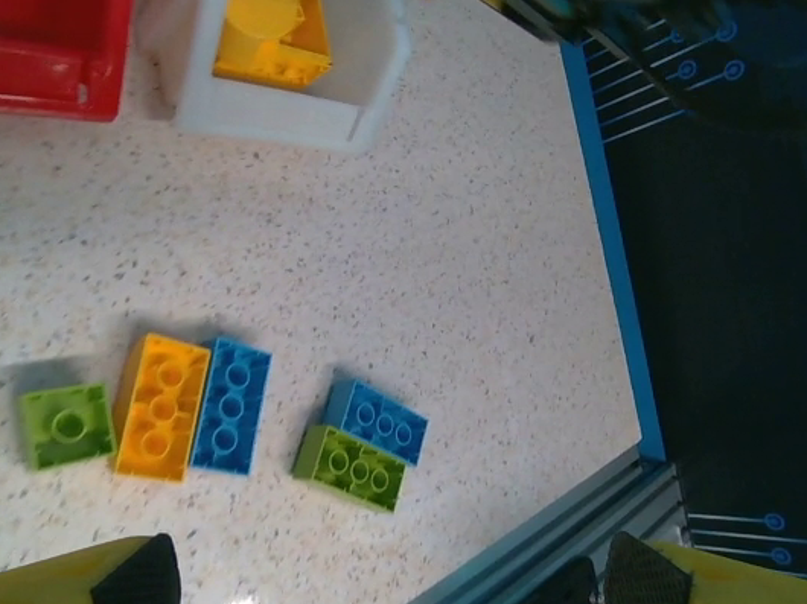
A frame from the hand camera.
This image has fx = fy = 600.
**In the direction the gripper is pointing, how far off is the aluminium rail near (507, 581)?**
25.6 centimeters

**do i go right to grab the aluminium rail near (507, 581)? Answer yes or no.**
yes

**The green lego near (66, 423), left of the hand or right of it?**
left

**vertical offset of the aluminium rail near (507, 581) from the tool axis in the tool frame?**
28.8 centimeters down

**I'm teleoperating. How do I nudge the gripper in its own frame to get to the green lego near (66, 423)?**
13.5 centimeters left / 6.4 centimeters down / 13.3 centimeters forward

